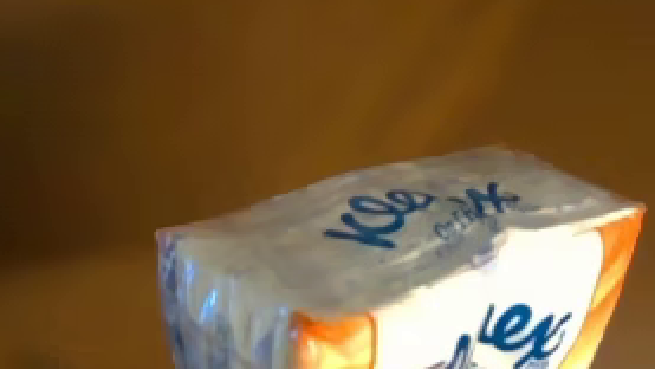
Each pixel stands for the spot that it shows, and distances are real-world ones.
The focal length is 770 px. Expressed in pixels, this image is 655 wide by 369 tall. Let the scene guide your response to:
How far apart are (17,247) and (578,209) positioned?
0.252 metres

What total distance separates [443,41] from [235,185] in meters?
0.101

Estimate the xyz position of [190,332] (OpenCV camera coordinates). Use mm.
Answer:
(-13, 14, 71)

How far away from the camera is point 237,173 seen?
0.980 ft

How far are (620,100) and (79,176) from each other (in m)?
0.215

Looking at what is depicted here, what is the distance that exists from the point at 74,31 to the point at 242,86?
0.226 feet

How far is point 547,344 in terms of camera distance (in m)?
0.081

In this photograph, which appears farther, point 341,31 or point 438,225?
point 341,31

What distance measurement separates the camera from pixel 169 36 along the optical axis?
1.018ft

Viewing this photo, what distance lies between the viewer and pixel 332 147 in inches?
11.93

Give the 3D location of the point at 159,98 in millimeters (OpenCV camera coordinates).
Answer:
(-65, -33, 304)

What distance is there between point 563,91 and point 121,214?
18.0cm

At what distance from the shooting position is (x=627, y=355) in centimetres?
28.9

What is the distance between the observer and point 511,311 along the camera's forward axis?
0.075 meters

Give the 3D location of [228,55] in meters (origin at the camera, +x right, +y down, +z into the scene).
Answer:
(-0.039, -0.049, 0.310)

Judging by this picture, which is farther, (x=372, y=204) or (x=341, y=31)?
(x=341, y=31)

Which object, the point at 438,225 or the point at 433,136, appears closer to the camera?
the point at 438,225

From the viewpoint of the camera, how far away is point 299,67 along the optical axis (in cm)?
31.0

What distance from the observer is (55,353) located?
0.279 m

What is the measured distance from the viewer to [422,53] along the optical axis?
314mm
